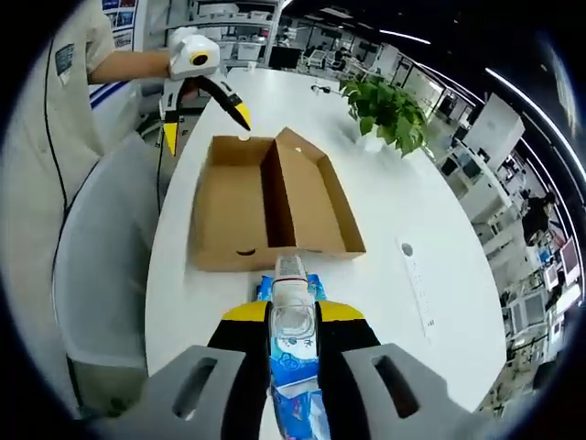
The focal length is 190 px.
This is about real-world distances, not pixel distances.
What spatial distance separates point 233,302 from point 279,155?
1.002 ft

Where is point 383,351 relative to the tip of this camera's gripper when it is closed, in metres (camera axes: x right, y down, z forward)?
(0.020, -0.008, -0.078)

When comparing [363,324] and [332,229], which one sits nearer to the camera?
[363,324]

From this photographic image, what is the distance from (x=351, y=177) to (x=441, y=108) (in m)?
6.380

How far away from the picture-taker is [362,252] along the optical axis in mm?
341

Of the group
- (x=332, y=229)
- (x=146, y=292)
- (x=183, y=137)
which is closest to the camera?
(x=146, y=292)

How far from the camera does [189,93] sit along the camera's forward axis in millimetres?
243

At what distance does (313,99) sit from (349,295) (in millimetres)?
1003

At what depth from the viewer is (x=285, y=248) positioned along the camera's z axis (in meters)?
0.271

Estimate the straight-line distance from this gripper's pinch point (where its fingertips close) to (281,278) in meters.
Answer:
0.029

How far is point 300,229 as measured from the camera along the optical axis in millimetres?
308

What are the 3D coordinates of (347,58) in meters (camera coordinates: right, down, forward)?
(1.694, -5.007, 4.397)

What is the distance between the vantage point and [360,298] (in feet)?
1.120

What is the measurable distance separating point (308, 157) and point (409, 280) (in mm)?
411

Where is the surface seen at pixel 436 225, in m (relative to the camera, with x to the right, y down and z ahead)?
(0.496, 0.029, 0.539)

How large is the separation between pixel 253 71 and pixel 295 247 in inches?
59.38

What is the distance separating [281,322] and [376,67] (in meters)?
7.242

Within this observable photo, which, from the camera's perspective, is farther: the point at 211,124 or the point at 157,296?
the point at 211,124

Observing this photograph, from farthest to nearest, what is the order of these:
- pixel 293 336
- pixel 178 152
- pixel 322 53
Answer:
pixel 322 53, pixel 178 152, pixel 293 336

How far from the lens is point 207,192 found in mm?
394

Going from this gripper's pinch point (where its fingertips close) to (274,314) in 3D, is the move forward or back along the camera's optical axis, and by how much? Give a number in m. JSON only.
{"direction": "back", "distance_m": 0.022}

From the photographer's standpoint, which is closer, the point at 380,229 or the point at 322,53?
the point at 380,229

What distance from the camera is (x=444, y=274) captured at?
42.0 cm

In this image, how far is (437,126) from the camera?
3801 millimetres

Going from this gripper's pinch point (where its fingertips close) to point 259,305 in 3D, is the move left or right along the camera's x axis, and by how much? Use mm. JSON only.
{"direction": "left", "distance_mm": 30}

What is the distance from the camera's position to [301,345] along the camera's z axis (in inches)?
9.43

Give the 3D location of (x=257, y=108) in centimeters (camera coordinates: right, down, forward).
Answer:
(-15.3, -45.8, 71.9)
